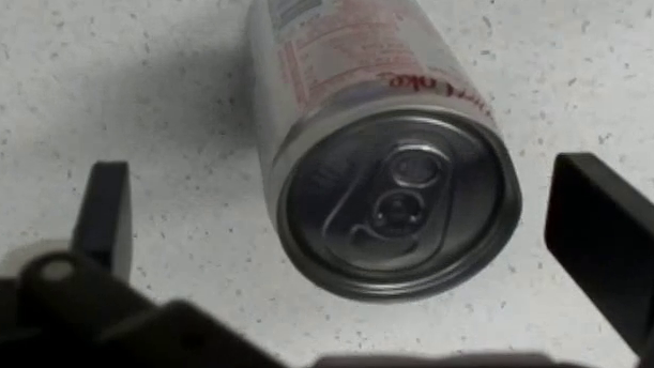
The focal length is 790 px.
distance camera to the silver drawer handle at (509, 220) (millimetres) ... No silver drawer handle in view
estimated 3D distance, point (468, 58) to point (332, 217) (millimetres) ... 124
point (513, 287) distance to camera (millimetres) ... 342
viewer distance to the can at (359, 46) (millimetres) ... 187
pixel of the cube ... Not in the image
